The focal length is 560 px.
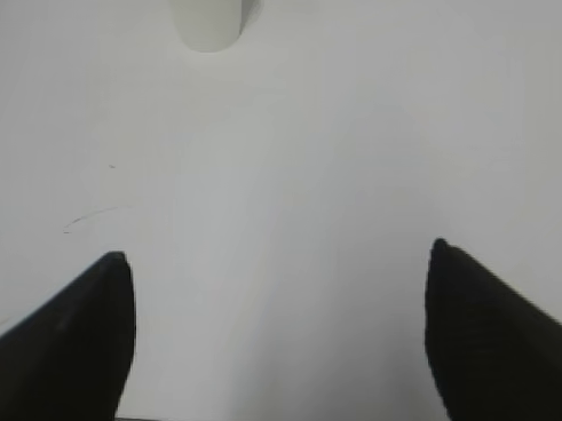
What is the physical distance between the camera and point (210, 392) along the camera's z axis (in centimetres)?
32.6

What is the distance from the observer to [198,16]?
0.427 metres

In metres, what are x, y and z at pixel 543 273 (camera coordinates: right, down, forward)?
(0.164, 0.039, 0.357)

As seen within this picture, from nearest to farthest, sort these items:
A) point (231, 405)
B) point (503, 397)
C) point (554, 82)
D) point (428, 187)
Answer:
point (503, 397), point (231, 405), point (428, 187), point (554, 82)

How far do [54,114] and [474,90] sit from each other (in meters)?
0.324

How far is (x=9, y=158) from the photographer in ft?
1.336

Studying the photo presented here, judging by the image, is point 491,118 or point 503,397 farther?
point 491,118

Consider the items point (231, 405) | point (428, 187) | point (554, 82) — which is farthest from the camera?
point (554, 82)

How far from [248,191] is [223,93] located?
94 mm

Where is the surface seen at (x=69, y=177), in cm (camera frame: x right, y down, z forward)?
(-14.9, -2.3, 39.8)

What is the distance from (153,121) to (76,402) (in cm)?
35.4

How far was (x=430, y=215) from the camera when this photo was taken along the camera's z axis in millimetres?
379

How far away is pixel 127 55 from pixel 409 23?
23.9 centimetres

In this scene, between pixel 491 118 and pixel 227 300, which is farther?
pixel 491 118

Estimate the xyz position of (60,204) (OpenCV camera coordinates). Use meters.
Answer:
(-0.151, -0.005, 0.388)

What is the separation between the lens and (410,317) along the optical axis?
345mm

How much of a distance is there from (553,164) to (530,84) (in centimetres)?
7.6

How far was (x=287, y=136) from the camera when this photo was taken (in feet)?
1.359

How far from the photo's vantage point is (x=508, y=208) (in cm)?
38.1

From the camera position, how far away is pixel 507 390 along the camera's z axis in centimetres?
8.8

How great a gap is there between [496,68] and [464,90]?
0.124 ft

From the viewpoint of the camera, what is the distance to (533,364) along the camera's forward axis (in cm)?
8.1
